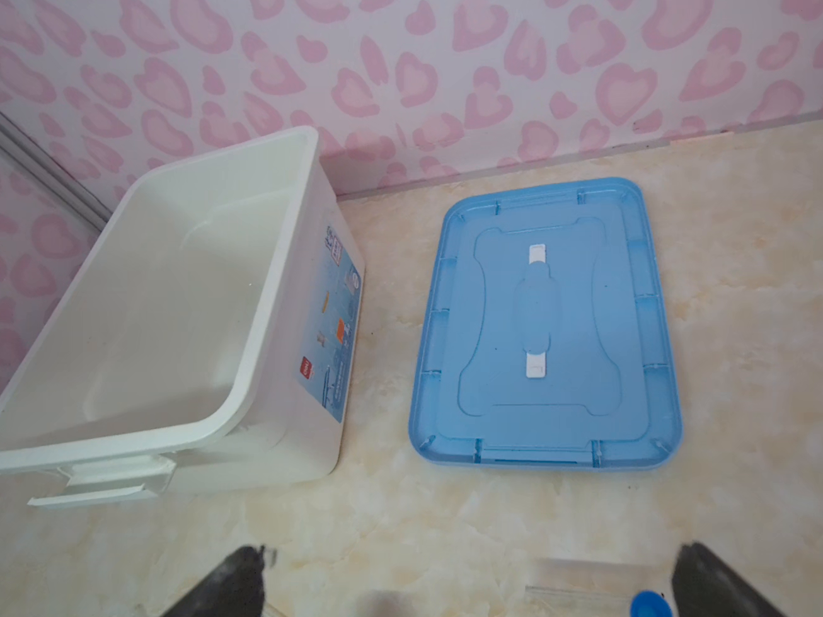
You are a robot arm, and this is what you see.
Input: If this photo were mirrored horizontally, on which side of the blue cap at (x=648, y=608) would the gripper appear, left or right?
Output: right
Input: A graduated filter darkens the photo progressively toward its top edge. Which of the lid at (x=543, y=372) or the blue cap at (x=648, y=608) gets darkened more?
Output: the lid
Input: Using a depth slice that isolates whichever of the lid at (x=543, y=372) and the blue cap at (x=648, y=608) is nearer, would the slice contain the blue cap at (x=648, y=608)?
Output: yes
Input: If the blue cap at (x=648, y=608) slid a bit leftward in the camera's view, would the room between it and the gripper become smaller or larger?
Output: smaller
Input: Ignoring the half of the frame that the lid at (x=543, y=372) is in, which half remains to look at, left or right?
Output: left
